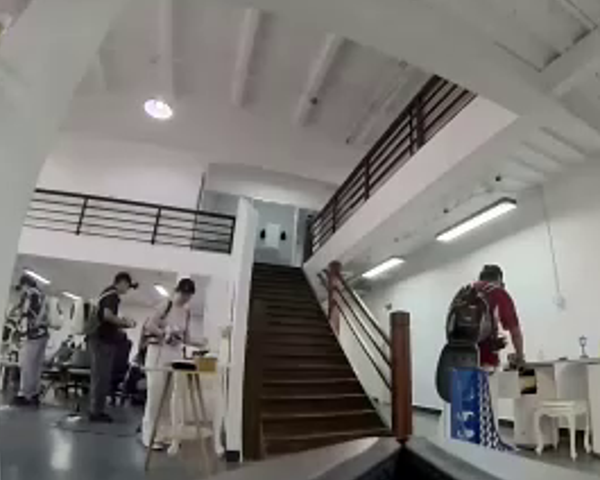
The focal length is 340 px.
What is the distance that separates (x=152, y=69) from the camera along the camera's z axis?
677.2 cm

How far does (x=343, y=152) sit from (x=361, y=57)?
8.697ft

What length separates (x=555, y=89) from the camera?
1.656m

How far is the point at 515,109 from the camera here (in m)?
1.840

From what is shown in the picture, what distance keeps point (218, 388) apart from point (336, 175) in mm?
6421

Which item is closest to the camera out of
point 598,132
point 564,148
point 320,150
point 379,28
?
point 379,28

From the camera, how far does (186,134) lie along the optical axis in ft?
25.231

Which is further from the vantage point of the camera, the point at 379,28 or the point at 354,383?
the point at 354,383

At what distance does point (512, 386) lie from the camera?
2190 millimetres

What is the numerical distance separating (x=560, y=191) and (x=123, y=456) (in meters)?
4.630

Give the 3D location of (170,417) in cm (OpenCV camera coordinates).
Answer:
(-108.4, 137.1, 257.2)

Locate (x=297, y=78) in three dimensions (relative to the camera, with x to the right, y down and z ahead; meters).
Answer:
(-0.160, -3.407, 7.044)

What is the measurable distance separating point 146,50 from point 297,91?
316.4 centimetres

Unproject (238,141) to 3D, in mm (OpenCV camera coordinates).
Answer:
(-1437, -2239, 7963)

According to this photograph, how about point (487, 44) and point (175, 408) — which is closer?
point (487, 44)

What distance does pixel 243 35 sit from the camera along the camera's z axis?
608.0 cm

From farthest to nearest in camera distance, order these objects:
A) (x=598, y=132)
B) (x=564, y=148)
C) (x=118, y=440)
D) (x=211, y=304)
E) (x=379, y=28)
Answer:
(x=211, y=304), (x=118, y=440), (x=564, y=148), (x=598, y=132), (x=379, y=28)

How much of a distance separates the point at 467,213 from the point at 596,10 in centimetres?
280.7

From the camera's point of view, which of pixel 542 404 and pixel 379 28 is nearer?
pixel 379 28

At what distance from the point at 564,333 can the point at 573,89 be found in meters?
2.185

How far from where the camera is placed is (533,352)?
278.0 centimetres

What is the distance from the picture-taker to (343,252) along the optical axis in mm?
5045

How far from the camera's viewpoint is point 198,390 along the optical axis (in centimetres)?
246.3
